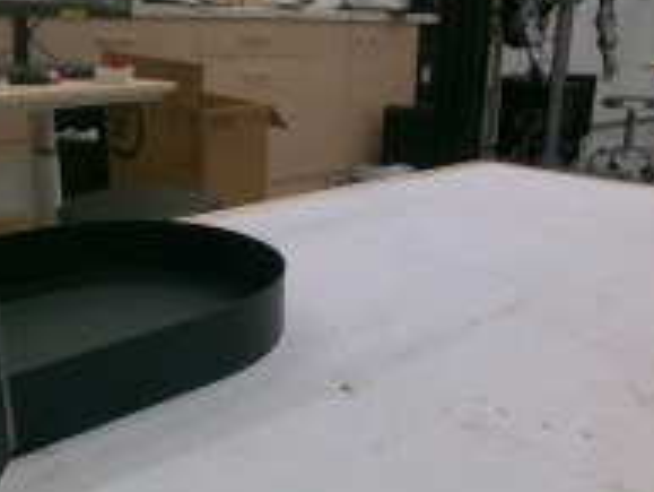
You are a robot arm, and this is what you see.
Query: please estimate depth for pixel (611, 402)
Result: Roughly 289mm.
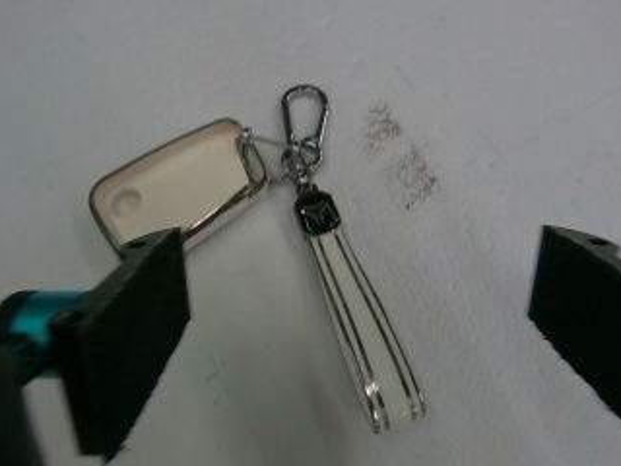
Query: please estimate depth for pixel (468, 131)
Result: Roughly 192mm.
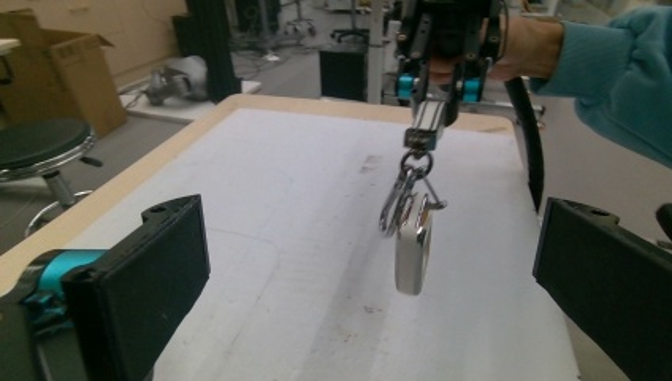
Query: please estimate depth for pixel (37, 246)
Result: Roughly 402mm.
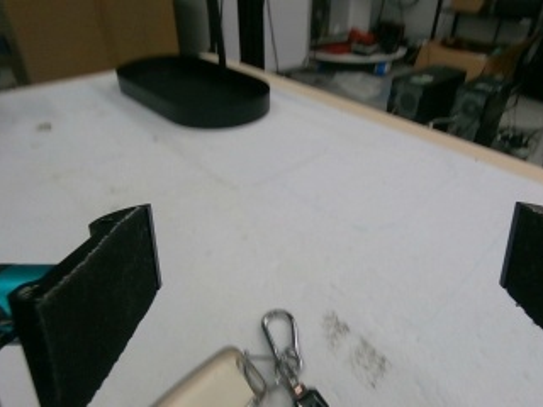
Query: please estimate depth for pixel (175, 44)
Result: Roughly 1942mm.
